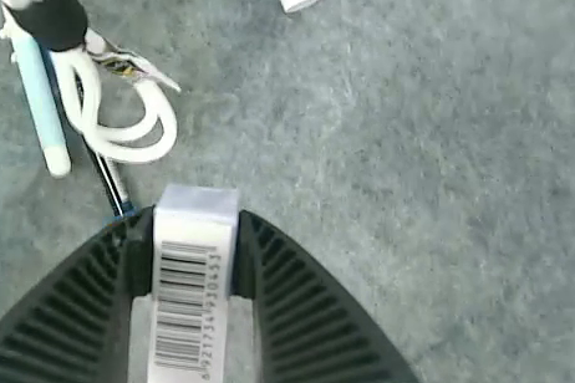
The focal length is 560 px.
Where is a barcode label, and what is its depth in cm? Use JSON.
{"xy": [183, 311], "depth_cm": 12.2}
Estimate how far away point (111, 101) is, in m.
0.293
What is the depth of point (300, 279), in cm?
10.5
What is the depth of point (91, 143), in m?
0.282
